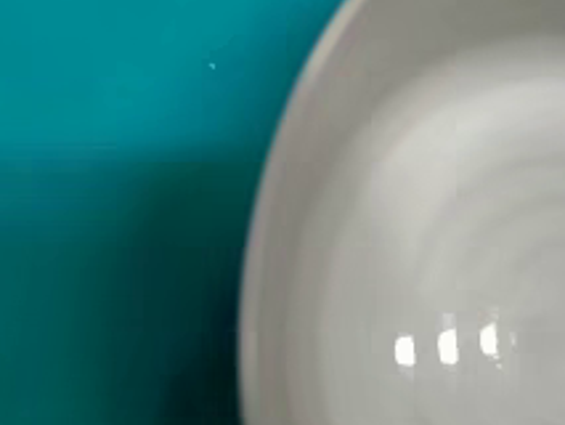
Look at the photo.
depth to pixel (99, 147) = 13.2 cm
line length pixel (72, 418) to pixel (274, 65) = 6.2 cm
pixel (385, 126) depth value = 13.1 cm
pixel (41, 195) z-depth = 12.9 cm
pixel (232, 41) range from camera = 13.8 cm
pixel (248, 33) range from camera = 13.9 cm
pixel (274, 65) range from camera = 13.9 cm
pixel (72, 418) camera distance = 12.4 cm
